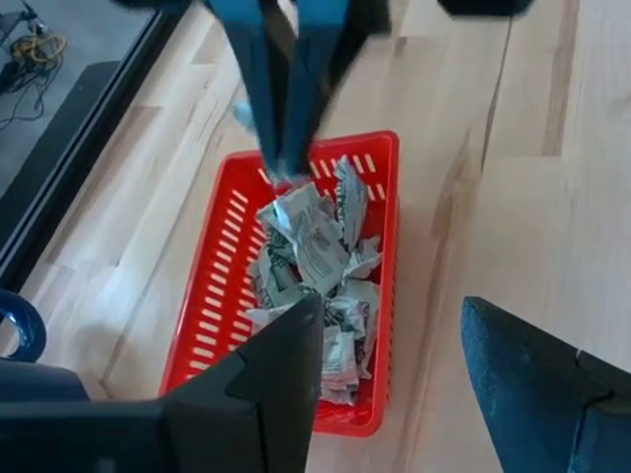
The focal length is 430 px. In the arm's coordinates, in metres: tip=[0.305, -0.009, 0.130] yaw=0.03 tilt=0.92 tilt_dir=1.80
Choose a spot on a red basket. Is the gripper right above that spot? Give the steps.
Red basket: at (214, 326)
Going straight down, the gripper lands at: (441, 404)
Gap right in the image ≈ -0.117 m
Gap up in the image ≈ 0.043 m
Image right, in the arm's axes = (cos(yaw), sin(yaw)) = (cos(0.03), sin(0.03)) = (1.000, 0.030)
Image up, in the arm's axes = (-sin(yaw), cos(yaw)) = (-0.030, 1.000)
Move = gap right × image right + gap up × image up = -0.117 × (1.000, 0.030) + 0.043 × (-0.030, 1.000) = (-0.118, 0.039) m
Target = tip + move = (0.305, -0.009) + (-0.118, 0.039) = (0.187, 0.030) m
Length of the move = √((-0.118)² + 0.039²) = 0.124 m
Lined up (within 0.02 m)? 0.124 ≥ 0.02, so no
